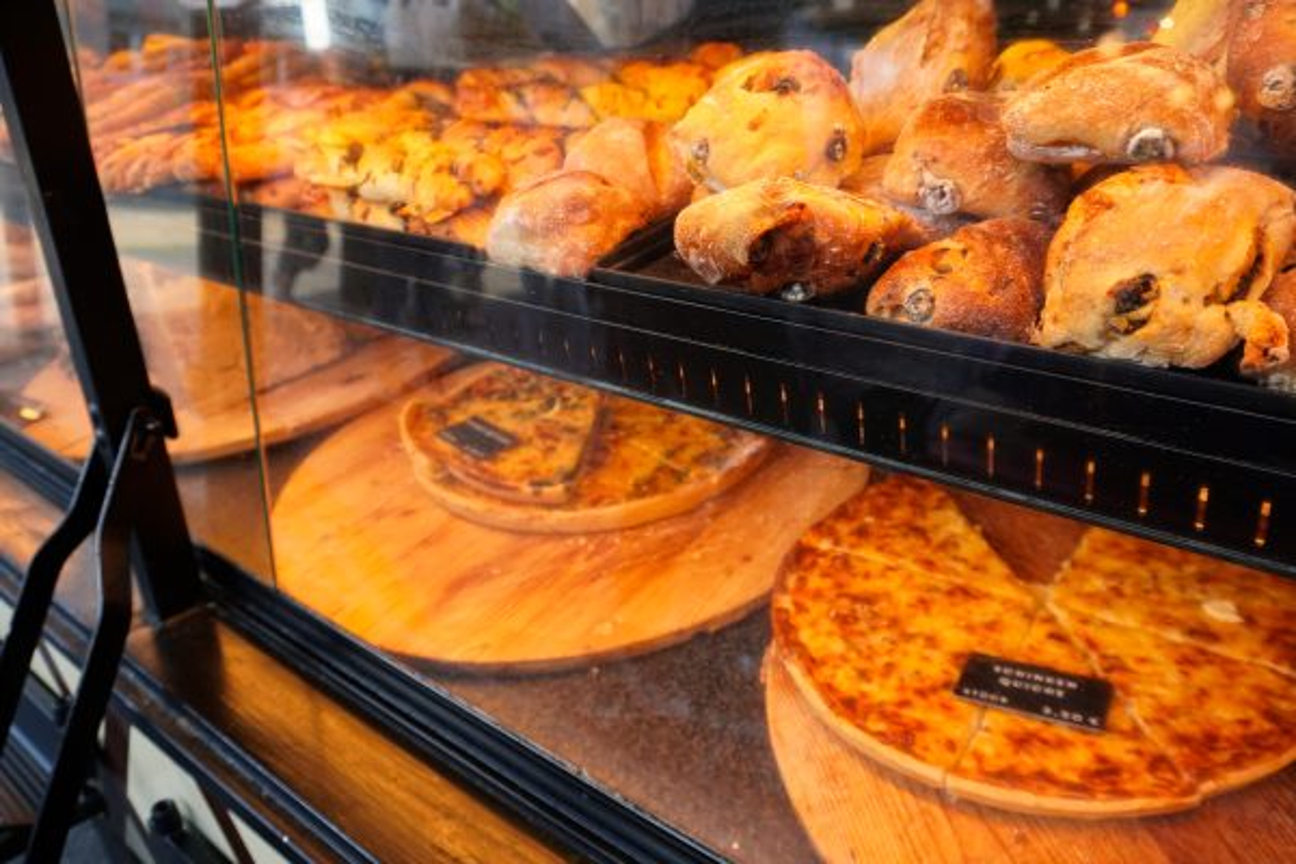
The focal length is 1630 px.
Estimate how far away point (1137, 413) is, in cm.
66.4
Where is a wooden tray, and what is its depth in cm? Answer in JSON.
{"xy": [528, 575], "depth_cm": 111.7}
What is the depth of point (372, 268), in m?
0.909
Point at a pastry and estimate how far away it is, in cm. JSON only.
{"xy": [605, 467], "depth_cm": 120.9}
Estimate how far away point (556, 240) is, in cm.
82.9
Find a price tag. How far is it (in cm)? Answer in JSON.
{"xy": [1035, 692], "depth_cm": 94.0}
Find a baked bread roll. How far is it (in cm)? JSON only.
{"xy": [789, 238], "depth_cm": 73.7}
